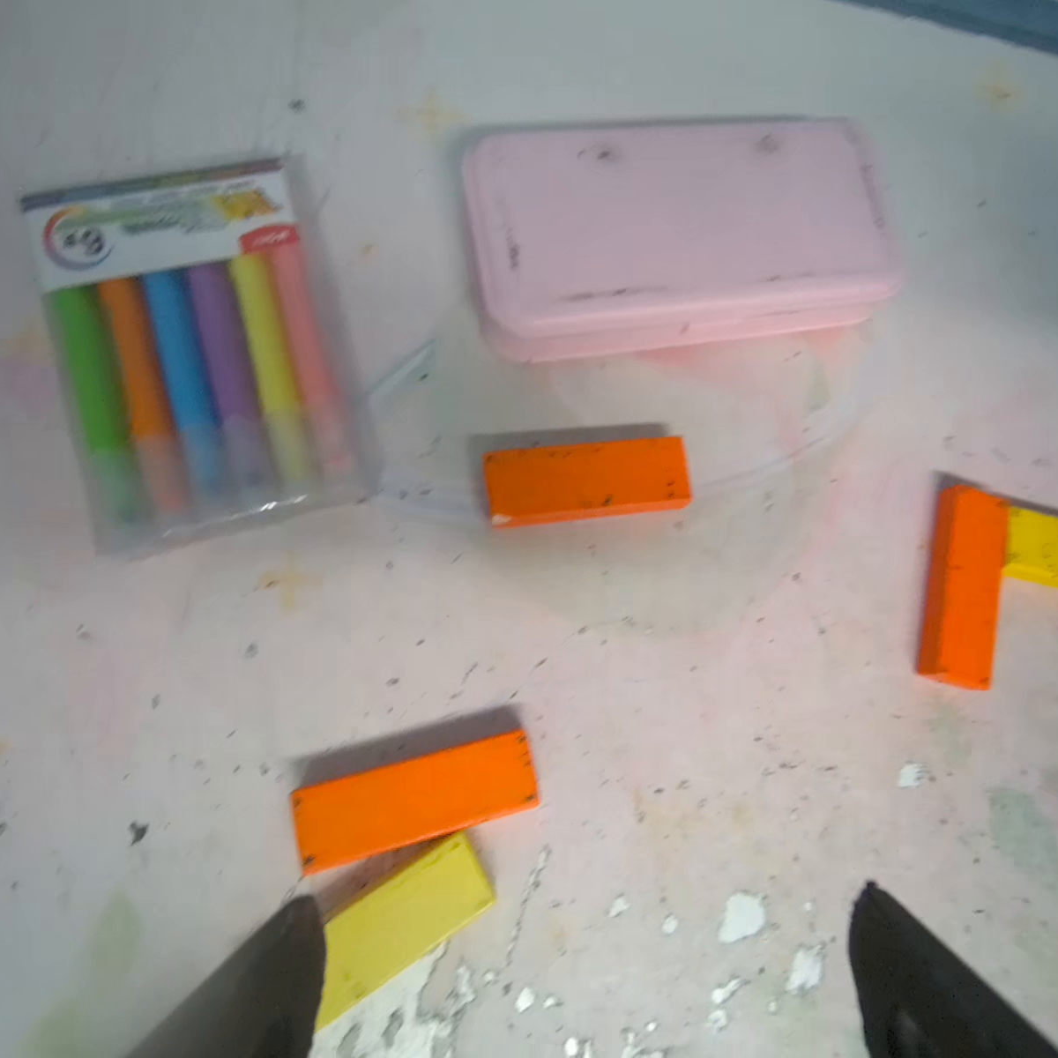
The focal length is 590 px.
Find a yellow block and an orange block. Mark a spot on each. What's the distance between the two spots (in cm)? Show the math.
Yellow block: pixel (437, 894), depth ≈ 22.0 cm
Orange block: pixel (396, 806), depth ≈ 22.4 cm
Offset across the image ≈ 3.4 cm
Depth offset = 22.4 - 22.0 = 0.4 cm
Distance = sqrt(offset across the image^2 + depth offset^2) = sqrt(3.4^2 + 0.4^2) = 3.4 cm
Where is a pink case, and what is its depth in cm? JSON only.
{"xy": [654, 236], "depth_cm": 25.1}
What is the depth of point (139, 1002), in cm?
20.9
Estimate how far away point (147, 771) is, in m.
0.219
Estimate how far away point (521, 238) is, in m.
0.242
